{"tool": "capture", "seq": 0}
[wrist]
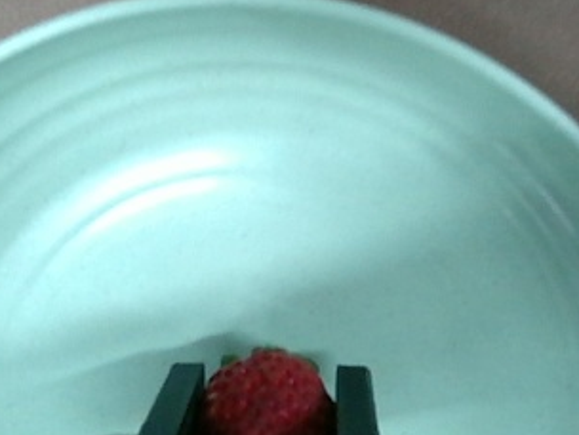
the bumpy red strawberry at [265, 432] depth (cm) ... 14.3
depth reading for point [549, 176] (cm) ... 15.0
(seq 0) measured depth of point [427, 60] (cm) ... 14.1
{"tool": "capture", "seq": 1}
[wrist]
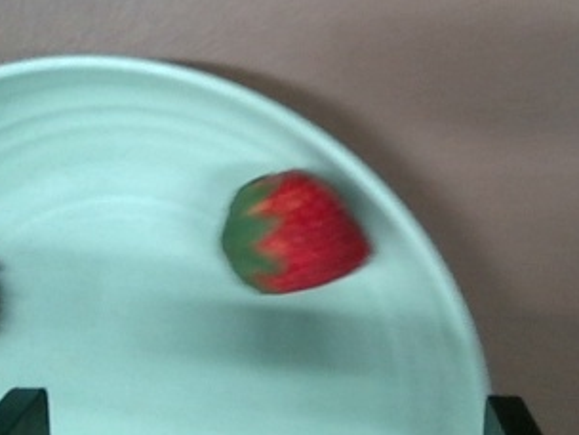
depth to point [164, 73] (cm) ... 17.3
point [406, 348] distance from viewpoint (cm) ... 19.9
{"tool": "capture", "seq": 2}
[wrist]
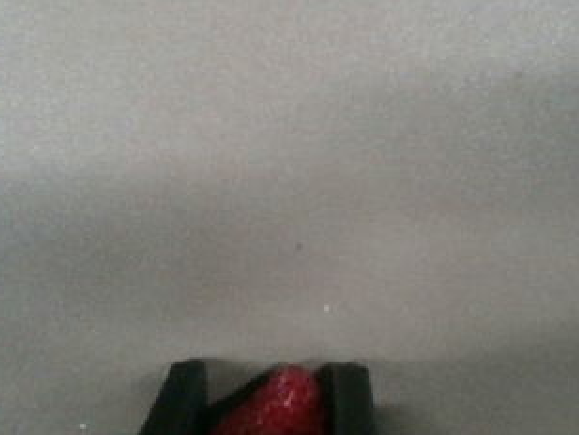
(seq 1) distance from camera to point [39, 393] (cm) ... 15.1
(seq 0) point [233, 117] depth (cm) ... 15.8
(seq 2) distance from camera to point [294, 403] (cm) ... 14.7
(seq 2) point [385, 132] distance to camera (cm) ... 15.1
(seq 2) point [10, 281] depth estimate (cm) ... 15.6
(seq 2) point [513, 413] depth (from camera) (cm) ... 15.9
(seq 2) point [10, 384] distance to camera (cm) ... 15.9
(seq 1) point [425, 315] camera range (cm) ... 19.0
